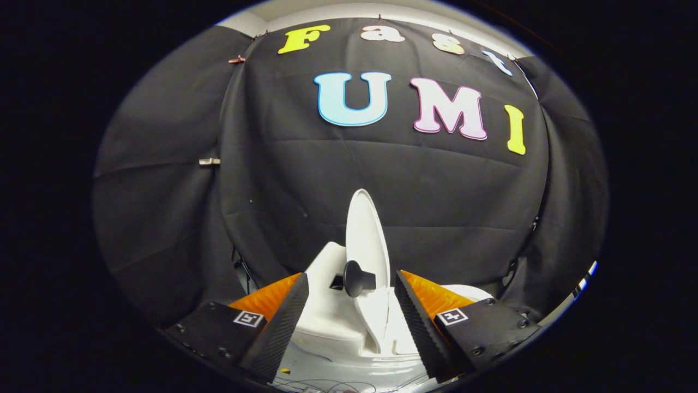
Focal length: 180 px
metal clip pixel: 209,161
measured depth of point 495,148: 0.62 meters
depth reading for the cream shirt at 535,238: Not in the image
point 427,135 distance from lens: 0.65 meters
